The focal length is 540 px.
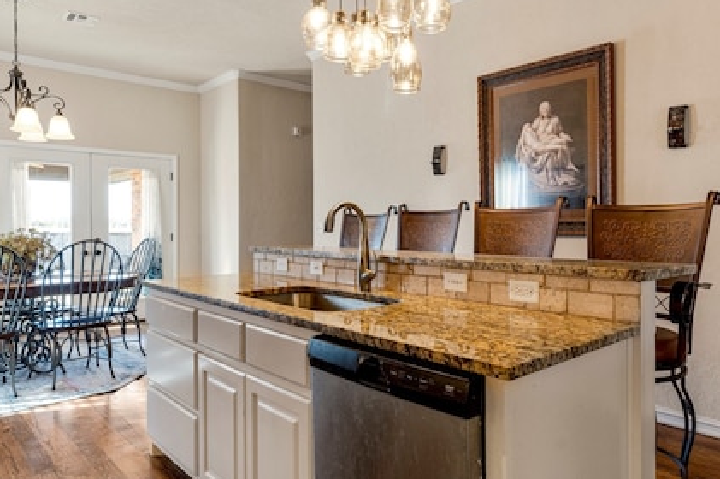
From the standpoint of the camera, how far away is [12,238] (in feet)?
13.7

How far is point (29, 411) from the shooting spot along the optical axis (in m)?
3.58

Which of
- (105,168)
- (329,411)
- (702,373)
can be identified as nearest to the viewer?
(329,411)

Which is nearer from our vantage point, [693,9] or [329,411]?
[329,411]

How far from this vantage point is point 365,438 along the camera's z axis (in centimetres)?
139

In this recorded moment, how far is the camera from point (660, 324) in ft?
9.85

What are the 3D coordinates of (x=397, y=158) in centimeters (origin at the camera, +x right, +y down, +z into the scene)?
(33, -69, 457)

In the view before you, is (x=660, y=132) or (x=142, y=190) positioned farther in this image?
(x=142, y=190)

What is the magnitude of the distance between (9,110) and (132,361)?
2899 mm

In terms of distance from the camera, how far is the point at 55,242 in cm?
599

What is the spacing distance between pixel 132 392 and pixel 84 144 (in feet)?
11.0

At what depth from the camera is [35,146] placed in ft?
19.3

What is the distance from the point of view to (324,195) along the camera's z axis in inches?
214

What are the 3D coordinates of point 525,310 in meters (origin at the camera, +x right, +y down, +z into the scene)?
(0.53, 0.22, 1.67)

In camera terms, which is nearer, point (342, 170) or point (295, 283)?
point (295, 283)

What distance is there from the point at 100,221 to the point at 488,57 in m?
4.67

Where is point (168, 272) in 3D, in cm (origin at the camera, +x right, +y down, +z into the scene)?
(-230, 40, 683)

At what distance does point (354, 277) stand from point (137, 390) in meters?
2.37

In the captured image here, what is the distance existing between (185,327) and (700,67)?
2886mm

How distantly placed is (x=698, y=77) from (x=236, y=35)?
3935mm

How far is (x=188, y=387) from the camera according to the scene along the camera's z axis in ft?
7.66

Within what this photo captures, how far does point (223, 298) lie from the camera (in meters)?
2.10

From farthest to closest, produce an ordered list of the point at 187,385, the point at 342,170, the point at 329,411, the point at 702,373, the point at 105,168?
the point at 105,168 → the point at 342,170 → the point at 702,373 → the point at 187,385 → the point at 329,411
